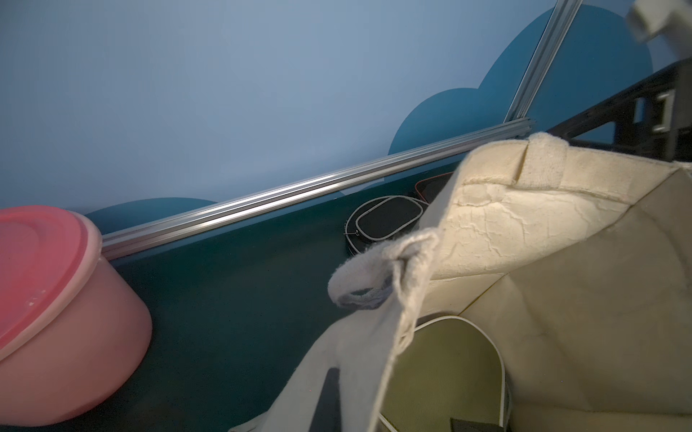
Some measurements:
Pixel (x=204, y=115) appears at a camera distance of 0.39 meters.
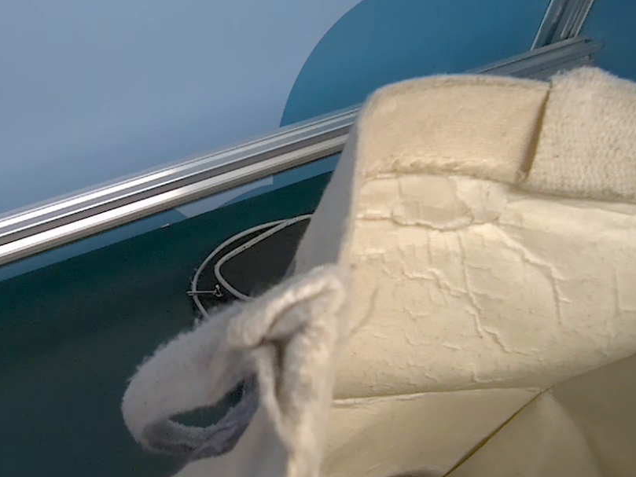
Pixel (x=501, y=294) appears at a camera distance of 0.21 meters.
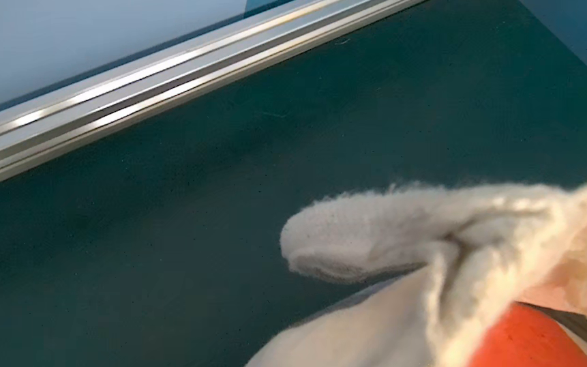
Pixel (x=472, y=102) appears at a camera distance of 0.50 meters.
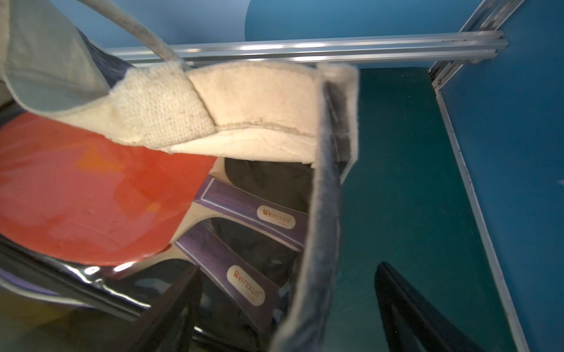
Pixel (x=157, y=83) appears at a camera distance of 0.10 meters.
